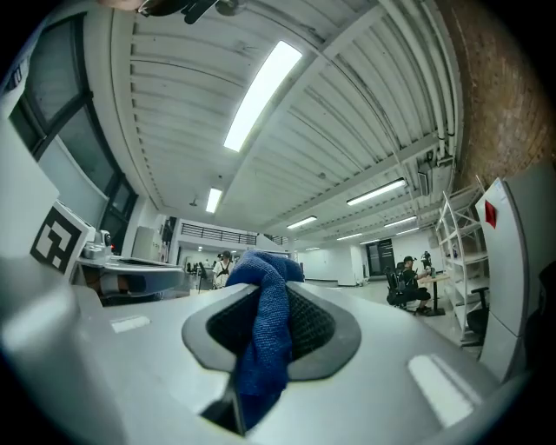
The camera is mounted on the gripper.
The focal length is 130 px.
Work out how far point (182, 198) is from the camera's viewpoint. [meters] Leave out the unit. 3.041
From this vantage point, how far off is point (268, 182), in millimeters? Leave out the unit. 2488
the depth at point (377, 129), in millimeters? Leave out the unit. 1266
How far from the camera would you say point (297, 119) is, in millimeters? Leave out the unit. 1308
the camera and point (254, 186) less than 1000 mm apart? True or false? False
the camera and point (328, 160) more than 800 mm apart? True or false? True
